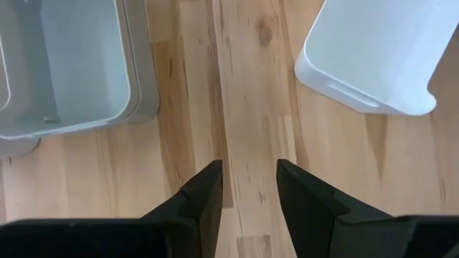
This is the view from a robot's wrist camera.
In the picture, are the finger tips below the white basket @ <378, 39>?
Yes.

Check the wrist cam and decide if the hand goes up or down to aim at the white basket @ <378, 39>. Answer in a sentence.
For the fingers to point right at the white basket @ <378, 39>, the wrist-cam view says move up.

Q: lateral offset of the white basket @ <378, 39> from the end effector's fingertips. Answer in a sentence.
To line the gripper up with the white basket @ <378, 39>, it needs to move 18.2 cm right.

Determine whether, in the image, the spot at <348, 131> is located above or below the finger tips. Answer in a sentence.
In the image, the spot at <348, 131> is above the finger tips.

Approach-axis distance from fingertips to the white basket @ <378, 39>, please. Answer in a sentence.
Along where the gripper points, the separation between its tips and the white basket @ <378, 39> is 22.8 cm.

